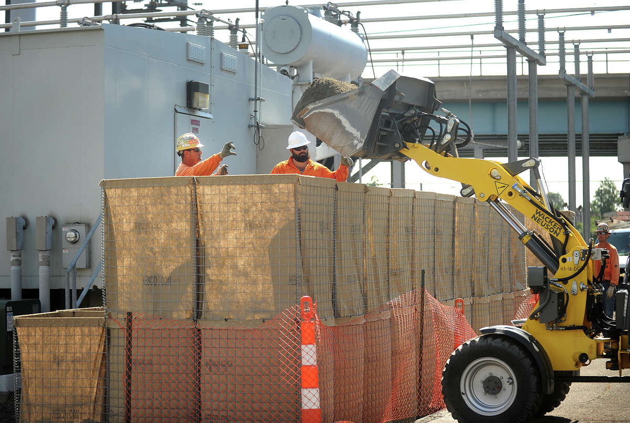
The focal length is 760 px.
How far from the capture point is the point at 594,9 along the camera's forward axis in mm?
24516

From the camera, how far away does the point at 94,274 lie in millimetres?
8883

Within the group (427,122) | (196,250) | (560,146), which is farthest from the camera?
(560,146)

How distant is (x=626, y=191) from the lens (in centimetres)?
680

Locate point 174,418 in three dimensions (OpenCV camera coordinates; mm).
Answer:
(-1174, 1725, 6387)

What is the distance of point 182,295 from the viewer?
21.0 ft

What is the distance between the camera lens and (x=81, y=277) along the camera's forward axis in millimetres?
9023

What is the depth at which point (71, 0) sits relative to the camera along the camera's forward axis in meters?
23.9

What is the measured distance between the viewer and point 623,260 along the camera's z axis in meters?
18.3

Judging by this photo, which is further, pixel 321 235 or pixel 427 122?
pixel 427 122

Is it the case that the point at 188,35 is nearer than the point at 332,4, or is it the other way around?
the point at 188,35

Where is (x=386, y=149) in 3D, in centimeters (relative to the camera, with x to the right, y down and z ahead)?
(69, -60, 745)

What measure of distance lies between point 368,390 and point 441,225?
2.70 m

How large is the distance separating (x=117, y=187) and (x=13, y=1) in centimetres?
1700

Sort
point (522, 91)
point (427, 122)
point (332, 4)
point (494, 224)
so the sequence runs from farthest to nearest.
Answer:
point (522, 91), point (332, 4), point (494, 224), point (427, 122)

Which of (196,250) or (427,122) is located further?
(427,122)

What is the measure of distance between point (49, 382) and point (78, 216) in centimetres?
275

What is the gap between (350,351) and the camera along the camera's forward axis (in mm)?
6633

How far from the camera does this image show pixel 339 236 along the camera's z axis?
679cm

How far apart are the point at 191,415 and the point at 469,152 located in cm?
4230

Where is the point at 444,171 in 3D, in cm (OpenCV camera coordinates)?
(127, -39, 747)

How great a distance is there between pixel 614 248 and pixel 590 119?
1037 inches

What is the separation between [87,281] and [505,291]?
235 inches
